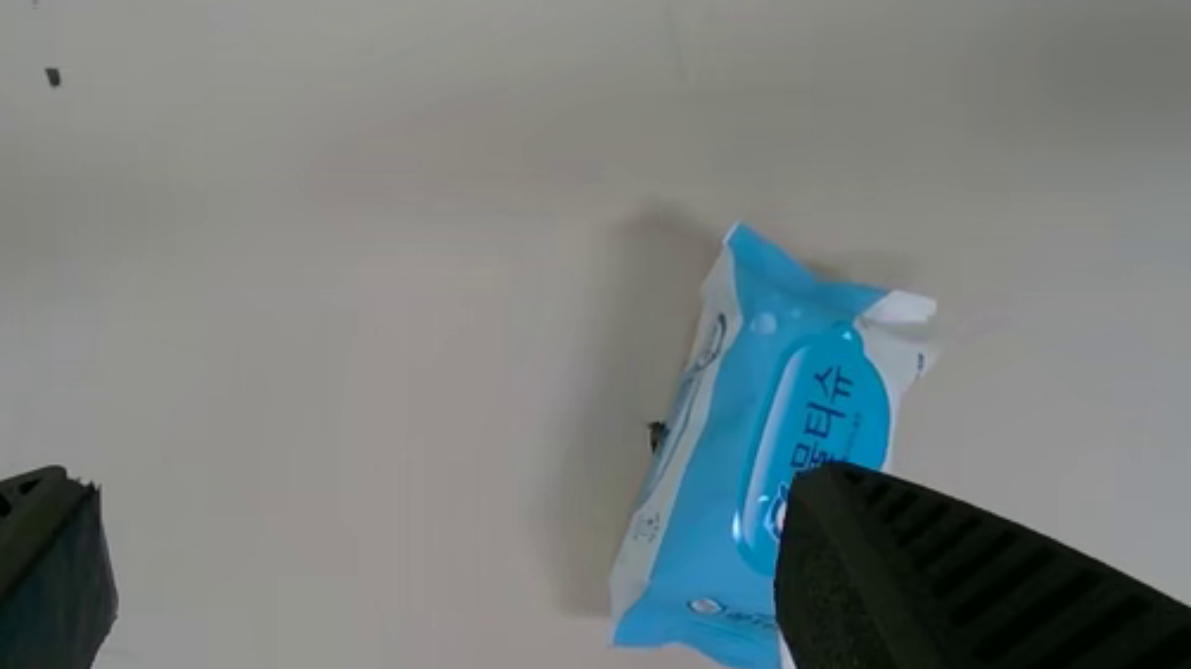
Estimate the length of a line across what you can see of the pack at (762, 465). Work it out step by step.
Real span ≈ 13.7 cm
Endpoints: (693, 648), (833, 281)
Span in the image = √((833 − 693)² + (648 − 281)²) = 393 px
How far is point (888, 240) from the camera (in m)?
0.368
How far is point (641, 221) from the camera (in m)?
0.350
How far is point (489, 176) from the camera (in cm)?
34.1
